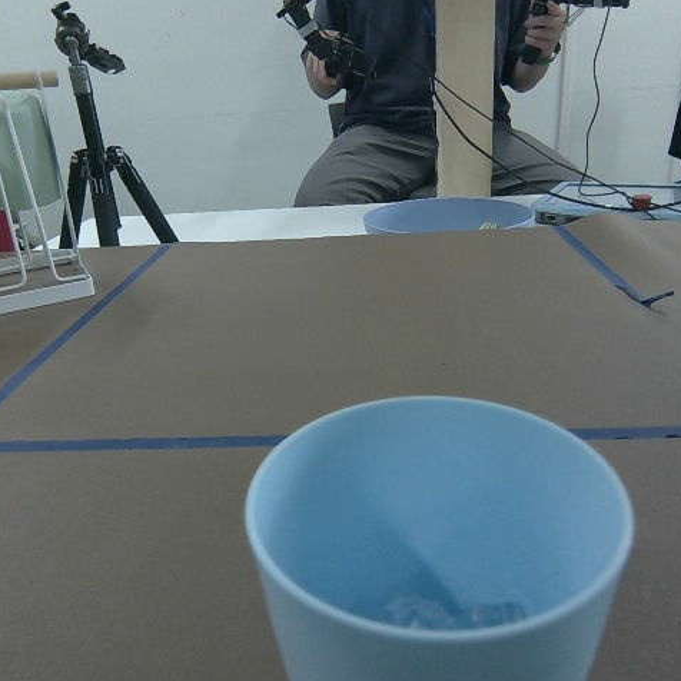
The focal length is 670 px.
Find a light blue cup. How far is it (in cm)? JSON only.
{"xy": [439, 540], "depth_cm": 18.3}
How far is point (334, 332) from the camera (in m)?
0.45
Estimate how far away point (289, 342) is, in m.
0.44
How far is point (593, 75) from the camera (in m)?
2.36
